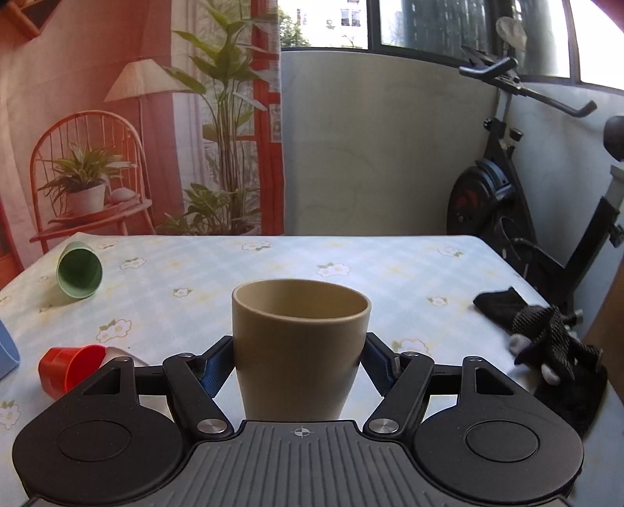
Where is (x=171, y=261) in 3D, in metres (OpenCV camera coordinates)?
(-0.190, -0.017, 0.401)

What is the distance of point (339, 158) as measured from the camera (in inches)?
48.42

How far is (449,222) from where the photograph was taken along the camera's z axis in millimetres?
1187

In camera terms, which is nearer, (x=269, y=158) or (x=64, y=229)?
(x=64, y=229)

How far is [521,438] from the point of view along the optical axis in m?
0.04

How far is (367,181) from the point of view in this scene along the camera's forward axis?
50.35 inches

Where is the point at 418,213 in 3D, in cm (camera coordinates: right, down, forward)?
(58.8, -29.0, 133.9)

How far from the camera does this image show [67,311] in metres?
0.29

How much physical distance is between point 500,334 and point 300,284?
0.24m

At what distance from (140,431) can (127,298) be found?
0.32 metres

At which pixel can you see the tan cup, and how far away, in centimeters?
(300, 347), 9.9 centimeters

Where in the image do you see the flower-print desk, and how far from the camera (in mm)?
[389, 273], 360 mm

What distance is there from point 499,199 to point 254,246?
85.0 cm

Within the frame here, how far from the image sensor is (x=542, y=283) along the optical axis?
626 millimetres

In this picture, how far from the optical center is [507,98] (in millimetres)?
666

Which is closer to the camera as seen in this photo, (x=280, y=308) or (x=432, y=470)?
(x=432, y=470)

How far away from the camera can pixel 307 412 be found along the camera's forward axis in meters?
0.11

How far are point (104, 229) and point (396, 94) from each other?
1.27 metres

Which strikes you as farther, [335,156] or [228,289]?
[335,156]
